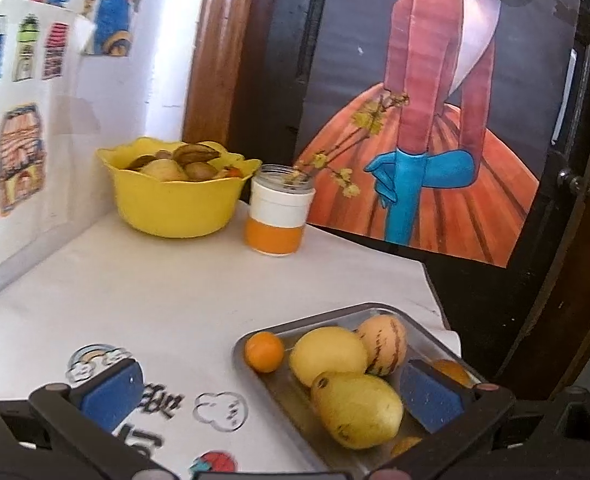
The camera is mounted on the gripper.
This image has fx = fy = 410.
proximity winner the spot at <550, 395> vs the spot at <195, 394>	the spot at <195, 394>
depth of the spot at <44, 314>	0.325 m
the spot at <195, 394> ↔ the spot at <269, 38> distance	0.712 m
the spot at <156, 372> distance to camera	0.303 m
